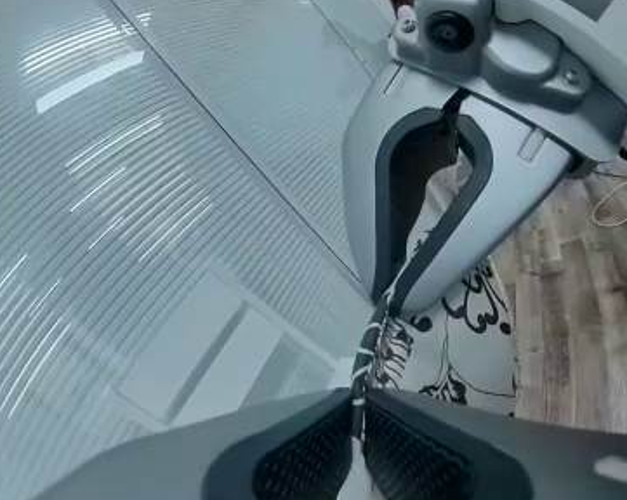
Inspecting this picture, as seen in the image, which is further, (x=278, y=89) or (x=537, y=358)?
(x=278, y=89)

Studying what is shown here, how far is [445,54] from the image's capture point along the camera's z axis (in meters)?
0.09

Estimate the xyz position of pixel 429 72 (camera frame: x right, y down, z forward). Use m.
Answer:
(0.050, -0.082, 0.099)

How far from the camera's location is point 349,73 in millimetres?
1235

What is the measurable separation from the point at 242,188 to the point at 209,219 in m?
0.14

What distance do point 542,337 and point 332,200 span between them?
918mm

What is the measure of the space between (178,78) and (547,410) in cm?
150.8

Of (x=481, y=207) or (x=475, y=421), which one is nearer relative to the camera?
(x=475, y=421)

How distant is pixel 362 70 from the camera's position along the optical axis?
1323mm

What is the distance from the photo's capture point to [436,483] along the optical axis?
58 millimetres

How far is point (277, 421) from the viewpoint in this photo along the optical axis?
0.247ft

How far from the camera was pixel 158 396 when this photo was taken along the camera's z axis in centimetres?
45.5

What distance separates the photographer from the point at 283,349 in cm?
73.9

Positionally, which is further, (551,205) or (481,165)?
(551,205)

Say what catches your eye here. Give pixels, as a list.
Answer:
- cushion [481, 328]

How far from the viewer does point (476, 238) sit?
9.6cm

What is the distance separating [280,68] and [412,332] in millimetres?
1151

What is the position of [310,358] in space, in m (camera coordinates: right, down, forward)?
(-0.016, 0.339, 0.781)
